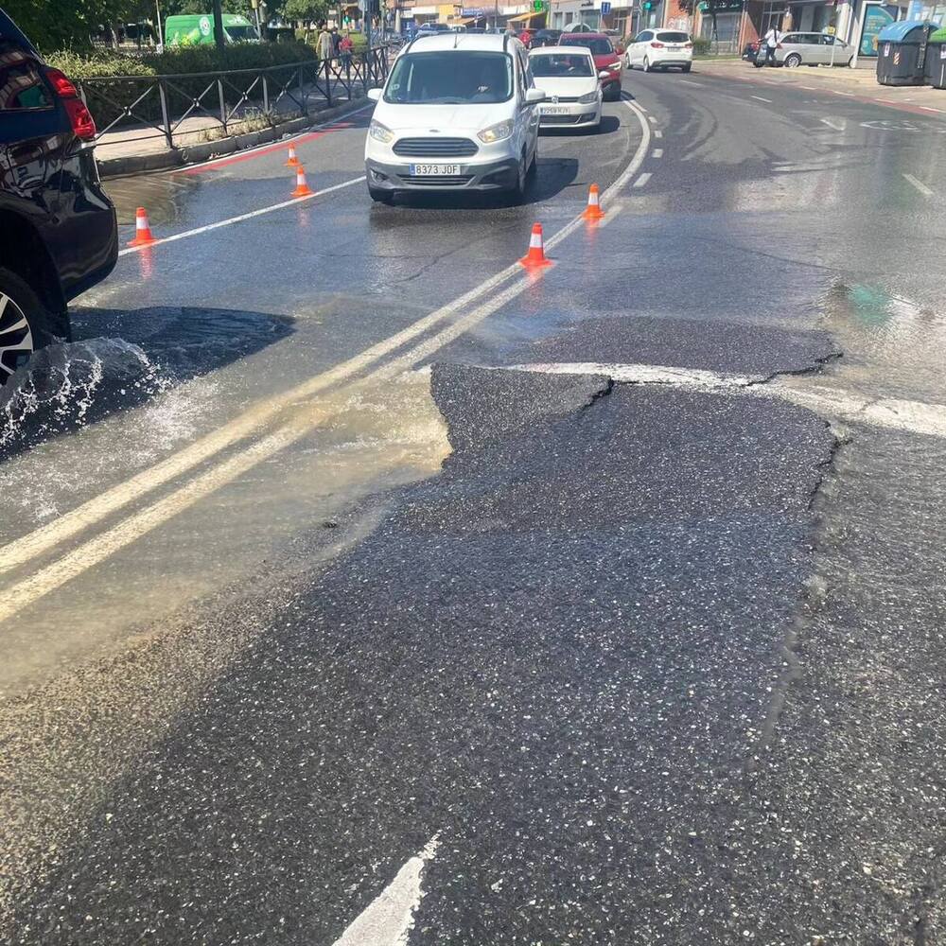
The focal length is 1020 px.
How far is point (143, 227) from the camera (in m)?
10.367
